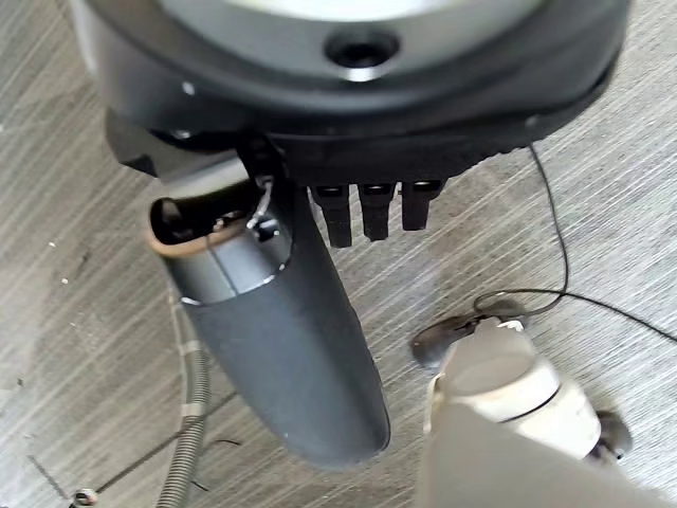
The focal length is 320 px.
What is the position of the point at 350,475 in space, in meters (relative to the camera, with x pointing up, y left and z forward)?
(-0.389, -0.022, 0.586)

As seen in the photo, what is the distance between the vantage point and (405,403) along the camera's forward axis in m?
0.557

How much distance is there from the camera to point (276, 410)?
0.087 m

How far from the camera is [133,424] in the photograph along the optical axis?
72.8cm

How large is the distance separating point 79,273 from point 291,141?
3.152 feet

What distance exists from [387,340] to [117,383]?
2.113ft

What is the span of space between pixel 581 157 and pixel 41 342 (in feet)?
4.119

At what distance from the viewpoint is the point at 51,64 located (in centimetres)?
83.6

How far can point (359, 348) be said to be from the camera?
10.2 cm

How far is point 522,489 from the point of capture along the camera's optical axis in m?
0.127

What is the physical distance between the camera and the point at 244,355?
77 mm

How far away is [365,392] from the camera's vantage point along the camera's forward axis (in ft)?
0.332

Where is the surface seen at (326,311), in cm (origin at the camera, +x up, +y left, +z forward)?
(-1.3, 0.3, 8.4)

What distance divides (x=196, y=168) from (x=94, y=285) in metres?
0.903

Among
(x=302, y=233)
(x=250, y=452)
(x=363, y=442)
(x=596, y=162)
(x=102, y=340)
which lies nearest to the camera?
(x=302, y=233)

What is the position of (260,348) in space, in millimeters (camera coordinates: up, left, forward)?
(-20, 19, 77)

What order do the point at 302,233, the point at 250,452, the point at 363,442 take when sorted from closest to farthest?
1. the point at 302,233
2. the point at 363,442
3. the point at 250,452

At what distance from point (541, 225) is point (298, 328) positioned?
21.33 inches

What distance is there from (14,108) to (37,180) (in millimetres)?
253

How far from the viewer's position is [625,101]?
47.0 cm

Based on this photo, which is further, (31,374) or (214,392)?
(31,374)

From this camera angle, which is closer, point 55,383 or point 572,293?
point 572,293
